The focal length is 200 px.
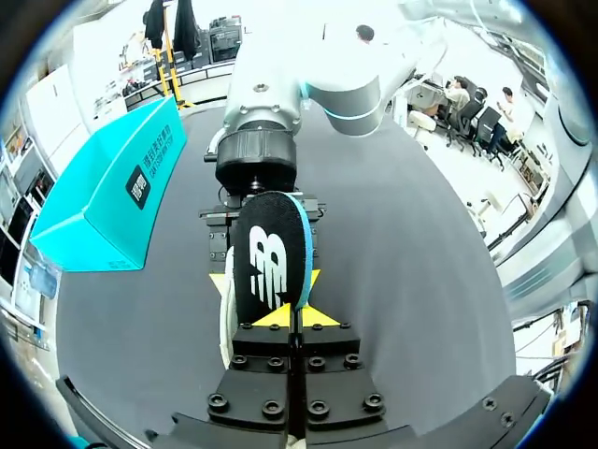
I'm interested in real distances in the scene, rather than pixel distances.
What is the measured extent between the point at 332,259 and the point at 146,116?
547 mm

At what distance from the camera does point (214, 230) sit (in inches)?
7.82

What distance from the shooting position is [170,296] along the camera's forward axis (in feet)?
0.72

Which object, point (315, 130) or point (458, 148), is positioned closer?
point (315, 130)

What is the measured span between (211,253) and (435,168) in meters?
0.54

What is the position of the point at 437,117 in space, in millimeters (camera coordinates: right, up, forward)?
(2431, 1936, 2361)

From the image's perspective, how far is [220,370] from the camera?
17.4 centimetres

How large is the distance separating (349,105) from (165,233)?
0.34m

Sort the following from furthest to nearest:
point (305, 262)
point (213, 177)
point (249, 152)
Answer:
1. point (213, 177)
2. point (249, 152)
3. point (305, 262)

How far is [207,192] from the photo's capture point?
0.32 metres

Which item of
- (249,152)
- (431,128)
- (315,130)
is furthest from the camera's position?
(431,128)

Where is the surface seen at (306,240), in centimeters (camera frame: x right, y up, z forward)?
(0.5, -0.6, 11.0)

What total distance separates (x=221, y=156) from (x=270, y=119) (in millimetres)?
84

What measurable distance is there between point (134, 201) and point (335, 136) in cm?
45.2

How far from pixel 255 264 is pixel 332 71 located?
24.0cm

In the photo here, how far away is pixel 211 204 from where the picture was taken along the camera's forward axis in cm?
30.8

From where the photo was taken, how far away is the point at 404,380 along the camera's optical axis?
0.550ft

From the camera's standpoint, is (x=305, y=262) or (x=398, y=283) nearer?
(x=305, y=262)

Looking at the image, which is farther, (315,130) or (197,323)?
(315,130)

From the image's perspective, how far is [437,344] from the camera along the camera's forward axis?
190 mm

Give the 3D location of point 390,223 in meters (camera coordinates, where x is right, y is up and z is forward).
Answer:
(0.154, 0.010, 0.303)

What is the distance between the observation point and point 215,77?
1951mm

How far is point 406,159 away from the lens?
0.42m
